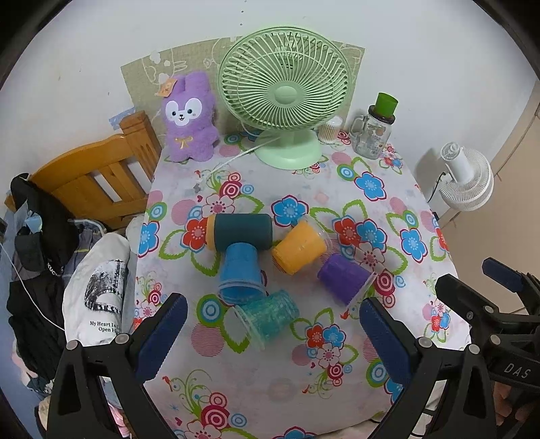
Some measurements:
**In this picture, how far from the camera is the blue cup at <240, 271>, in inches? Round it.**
12

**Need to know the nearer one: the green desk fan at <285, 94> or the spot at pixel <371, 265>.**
green desk fan at <285, 94>

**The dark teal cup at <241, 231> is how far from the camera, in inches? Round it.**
13

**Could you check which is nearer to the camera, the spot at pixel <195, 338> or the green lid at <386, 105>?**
spot at pixel <195, 338>

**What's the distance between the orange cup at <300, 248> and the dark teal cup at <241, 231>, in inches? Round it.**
4

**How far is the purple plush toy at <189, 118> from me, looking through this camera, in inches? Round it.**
15

